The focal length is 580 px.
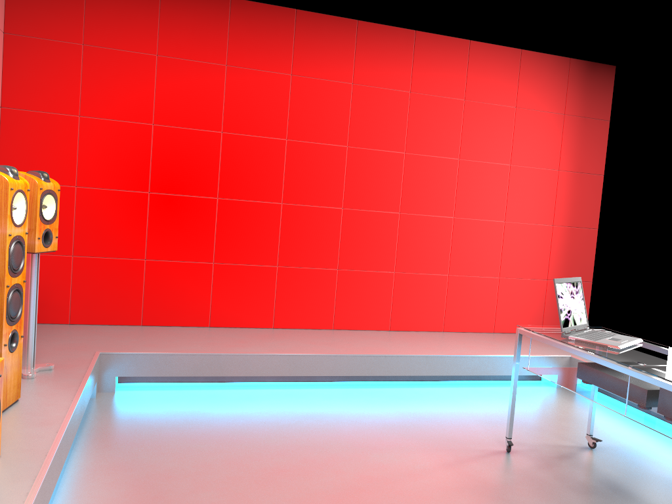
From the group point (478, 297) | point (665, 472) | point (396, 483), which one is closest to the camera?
point (396, 483)

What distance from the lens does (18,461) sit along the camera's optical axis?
2060 millimetres

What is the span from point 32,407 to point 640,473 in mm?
2975

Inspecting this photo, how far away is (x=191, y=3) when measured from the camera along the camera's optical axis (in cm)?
427

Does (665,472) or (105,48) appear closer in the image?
(665,472)

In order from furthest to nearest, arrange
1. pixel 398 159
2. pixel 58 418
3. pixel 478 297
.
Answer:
1. pixel 478 297
2. pixel 398 159
3. pixel 58 418

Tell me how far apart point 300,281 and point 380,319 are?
769 mm

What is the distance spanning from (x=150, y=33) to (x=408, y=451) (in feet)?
11.0

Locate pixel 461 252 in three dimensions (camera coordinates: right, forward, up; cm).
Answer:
(109, 506, 0)

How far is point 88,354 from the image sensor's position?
349 centimetres

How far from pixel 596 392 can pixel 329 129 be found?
283cm

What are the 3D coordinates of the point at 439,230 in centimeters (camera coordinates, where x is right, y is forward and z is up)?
(88, 498, 18)

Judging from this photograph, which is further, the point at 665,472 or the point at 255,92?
the point at 255,92

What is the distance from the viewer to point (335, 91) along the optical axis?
15.2 feet

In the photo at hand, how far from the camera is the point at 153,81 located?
13.9 feet

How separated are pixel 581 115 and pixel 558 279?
2974mm

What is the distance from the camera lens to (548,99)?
5.16 meters

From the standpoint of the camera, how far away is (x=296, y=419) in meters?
3.38

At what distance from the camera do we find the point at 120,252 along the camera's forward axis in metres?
4.29

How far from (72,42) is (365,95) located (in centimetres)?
218

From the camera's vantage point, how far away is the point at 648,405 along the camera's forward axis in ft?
8.08

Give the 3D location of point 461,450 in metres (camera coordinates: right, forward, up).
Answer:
(0.67, 3.11, -1.06)

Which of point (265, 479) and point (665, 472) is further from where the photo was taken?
point (665, 472)
